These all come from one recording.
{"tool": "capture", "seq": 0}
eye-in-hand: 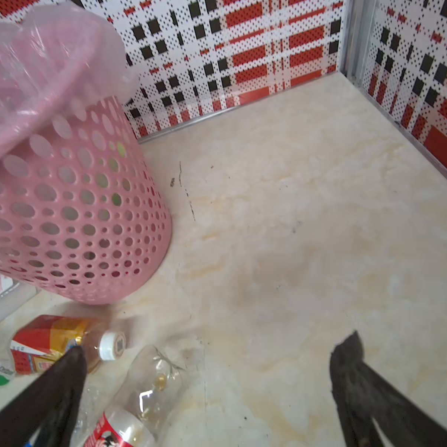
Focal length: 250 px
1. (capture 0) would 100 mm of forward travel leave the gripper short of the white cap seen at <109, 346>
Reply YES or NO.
YES
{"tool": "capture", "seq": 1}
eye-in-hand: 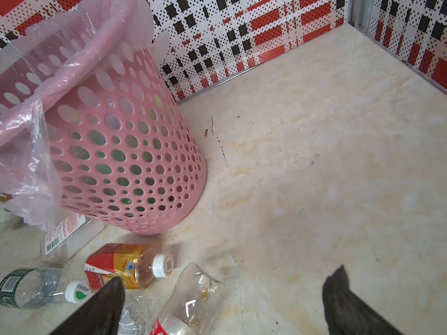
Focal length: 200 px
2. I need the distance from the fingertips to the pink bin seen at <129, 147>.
The pink bin seen at <129, 147> sits 183 mm from the gripper's fingertips.
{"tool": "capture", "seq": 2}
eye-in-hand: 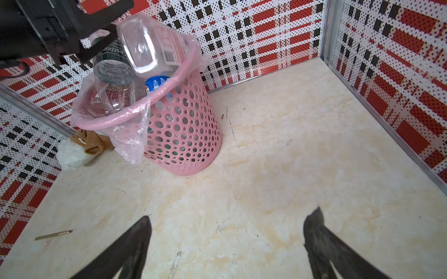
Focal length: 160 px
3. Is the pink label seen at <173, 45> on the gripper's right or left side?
To center on the pink label seen at <173, 45>, the arm must translate left.
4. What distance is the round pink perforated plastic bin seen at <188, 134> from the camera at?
The round pink perforated plastic bin seen at <188, 134> sits 328 mm from the camera.
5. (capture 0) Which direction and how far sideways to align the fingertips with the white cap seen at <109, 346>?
Relative to the jaws, the side-to-side position of the white cap seen at <109, 346> is 114 mm to the left.
